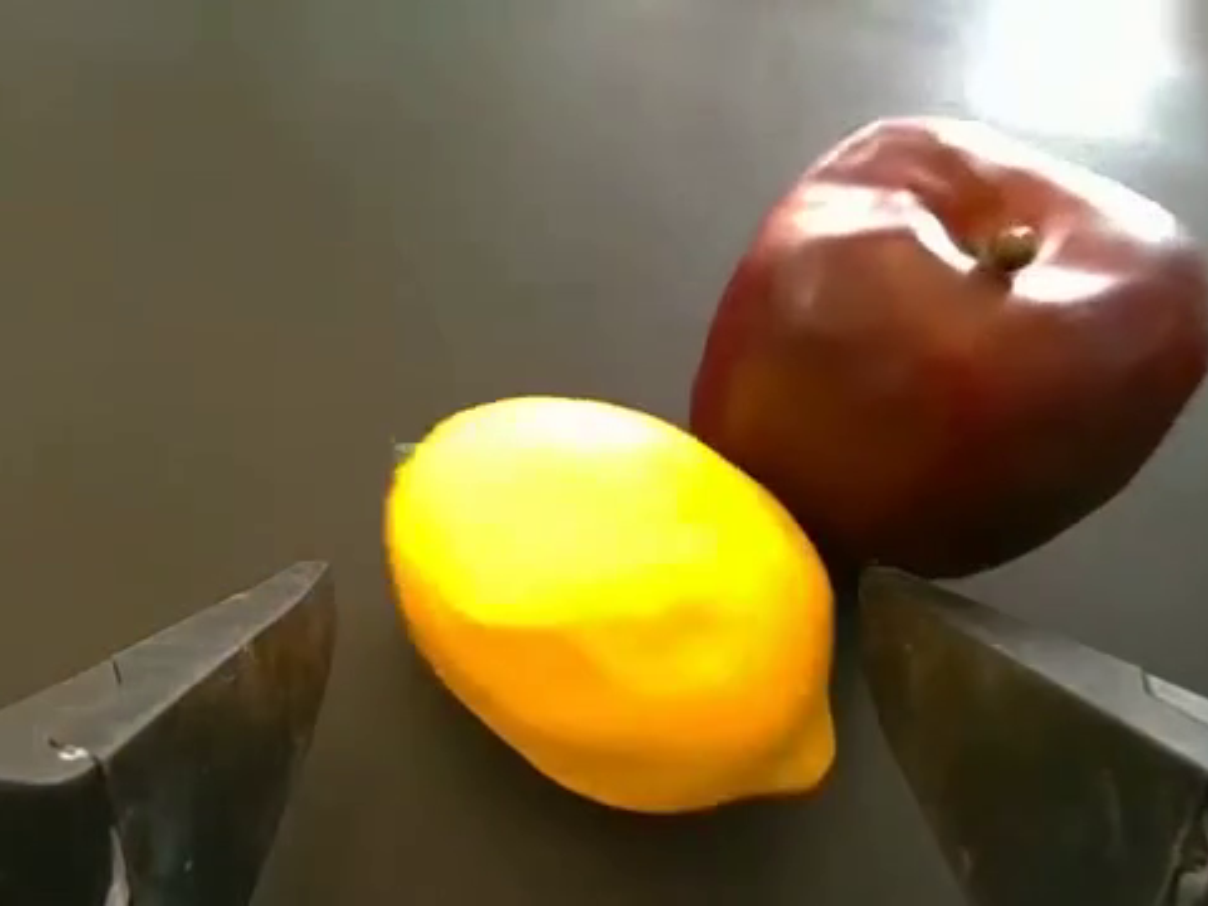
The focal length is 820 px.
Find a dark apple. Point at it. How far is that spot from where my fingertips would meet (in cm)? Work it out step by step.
Where the fingertips would meet: at (599, 603), depth ≈ 11.0 cm
Dark apple: at (950, 338), depth ≈ 9.6 cm
Ahead = object depth − fingertip depth = 9.6 − 11.0 = -1.4 cm
Right of the fingertips ≈ 4.0 cm
Down from the fingertips ≈ -3.4 cm
Distance = √(ahead² + right² + down²) = √((-1.4)² + 4.0² + (-3.4)²) = 5.4 cm
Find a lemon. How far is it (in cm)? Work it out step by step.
Location: (607, 600)
Opposite edges: (397, 607), (830, 599)
Apparent span = √((830 − 397)² + (607 − 599)²) = 433 px
True span ≈ 5.6 cm
Distance = focal length × true span / apparent span = 820 × 5.6 / 433 = 10.6 cm
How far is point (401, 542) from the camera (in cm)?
11.0
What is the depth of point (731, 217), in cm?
20.2
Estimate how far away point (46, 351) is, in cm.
15.9
